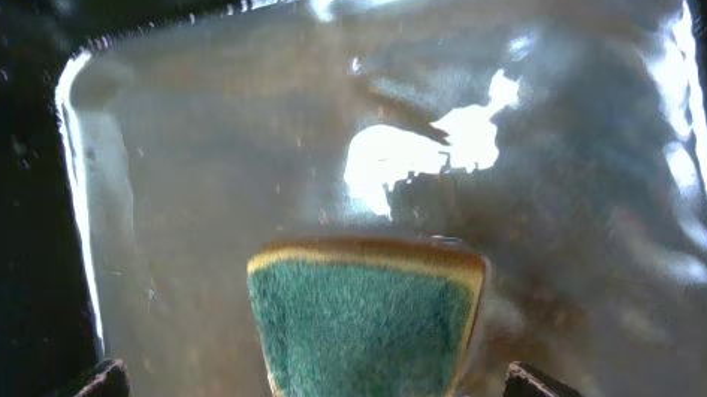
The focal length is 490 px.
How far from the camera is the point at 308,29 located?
134mm

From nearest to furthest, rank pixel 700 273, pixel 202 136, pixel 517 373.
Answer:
pixel 517 373
pixel 700 273
pixel 202 136

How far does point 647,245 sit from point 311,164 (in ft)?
0.279

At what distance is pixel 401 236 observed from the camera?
129mm

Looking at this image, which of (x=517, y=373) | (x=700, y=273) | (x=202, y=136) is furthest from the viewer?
(x=202, y=136)

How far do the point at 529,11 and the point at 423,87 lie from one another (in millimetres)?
31

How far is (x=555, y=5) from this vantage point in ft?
0.403

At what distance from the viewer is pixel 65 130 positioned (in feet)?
0.480

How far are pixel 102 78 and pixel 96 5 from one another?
0.025m

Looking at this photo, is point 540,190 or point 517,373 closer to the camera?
point 517,373

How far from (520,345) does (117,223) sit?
0.395 ft

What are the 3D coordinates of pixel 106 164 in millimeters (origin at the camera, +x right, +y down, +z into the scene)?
(-77, -10, 145)

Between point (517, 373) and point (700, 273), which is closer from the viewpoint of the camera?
point (517, 373)

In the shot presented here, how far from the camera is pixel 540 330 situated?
12.4 centimetres

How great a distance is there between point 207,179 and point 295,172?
27mm

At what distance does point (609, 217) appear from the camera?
121 mm

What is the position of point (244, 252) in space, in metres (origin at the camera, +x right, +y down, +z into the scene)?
(-0.031, 0.016, 0.137)

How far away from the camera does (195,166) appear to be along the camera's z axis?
140 millimetres

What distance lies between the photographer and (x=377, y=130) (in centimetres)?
13.1

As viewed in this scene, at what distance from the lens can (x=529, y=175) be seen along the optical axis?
12.4cm

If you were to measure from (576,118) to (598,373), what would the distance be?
63 mm

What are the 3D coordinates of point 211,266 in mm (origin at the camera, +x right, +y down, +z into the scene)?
(-42, 20, 139)
